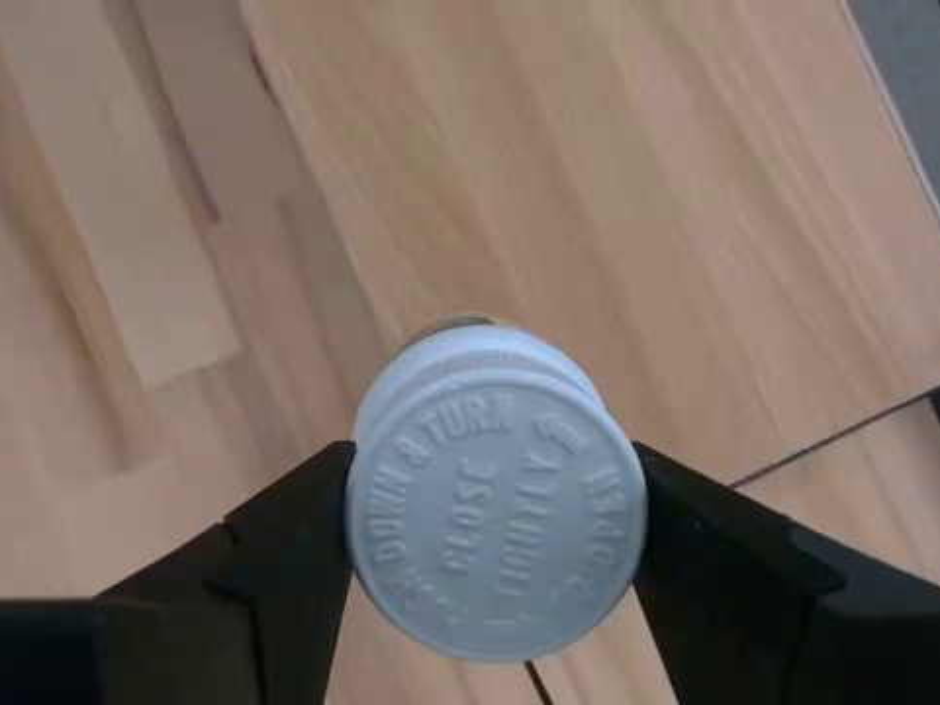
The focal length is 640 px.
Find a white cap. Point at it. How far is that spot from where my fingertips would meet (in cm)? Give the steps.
Where the fingertips would meet: at (493, 464), depth ≈ 10.9 cm
White cap: at (496, 492), depth ≈ 8.8 cm
Ahead = object depth − fingertip depth = 8.8 − 10.9 = -2.1 cm
Right of the fingertips ≈ -0.2 cm
Down from the fingertips ≈ 0.0 cm
Distance = √(ahead² + right² + down²) = √((-2.1)² + (-0.2)² + 0.0²) = 2.1 cm
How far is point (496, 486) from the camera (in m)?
0.09
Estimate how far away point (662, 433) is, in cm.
21.0
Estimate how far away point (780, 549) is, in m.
0.07
